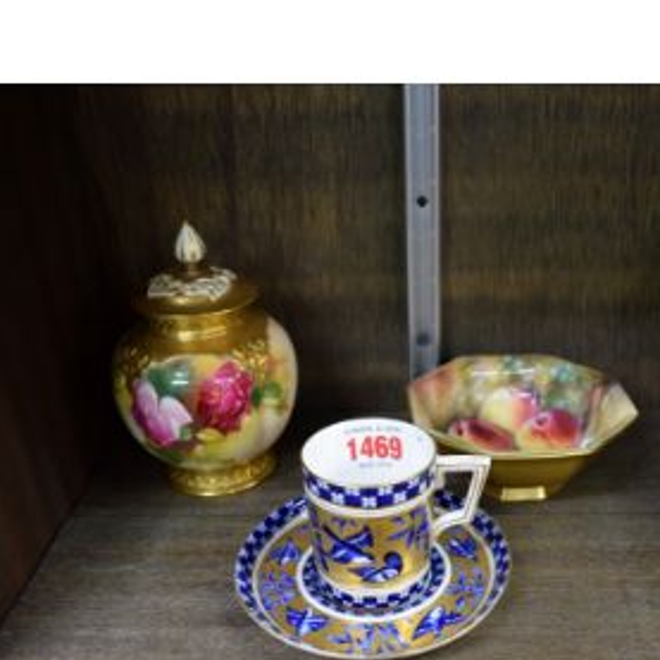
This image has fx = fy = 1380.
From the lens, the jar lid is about 0.614m away.
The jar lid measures 0.046m across.
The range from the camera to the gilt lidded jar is 0.613m.
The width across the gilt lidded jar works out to 0.081m.
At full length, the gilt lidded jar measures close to 0.122m.
